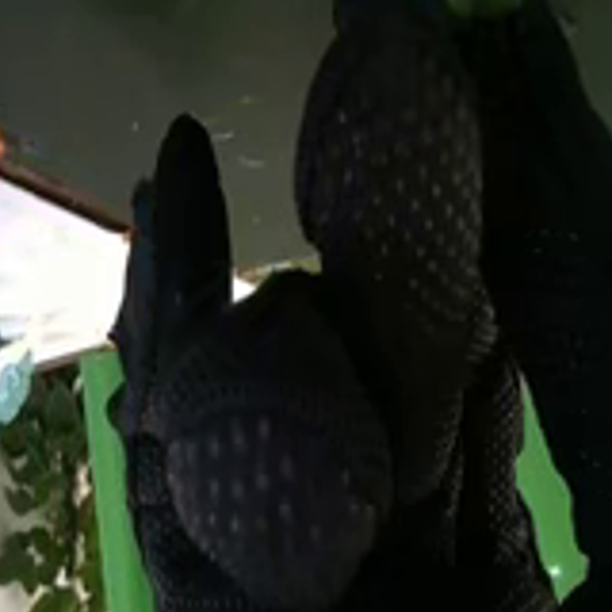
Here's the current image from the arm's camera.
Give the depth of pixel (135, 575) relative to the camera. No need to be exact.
143cm

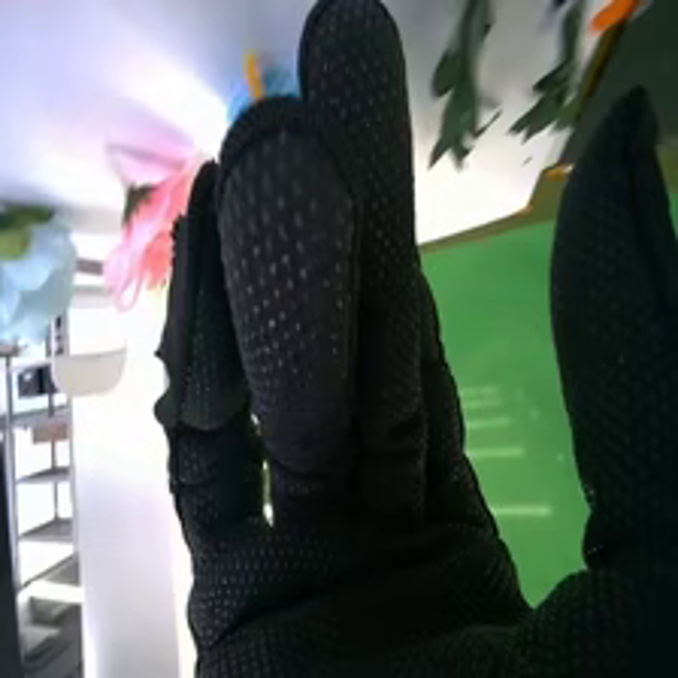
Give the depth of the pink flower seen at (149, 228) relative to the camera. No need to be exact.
14cm

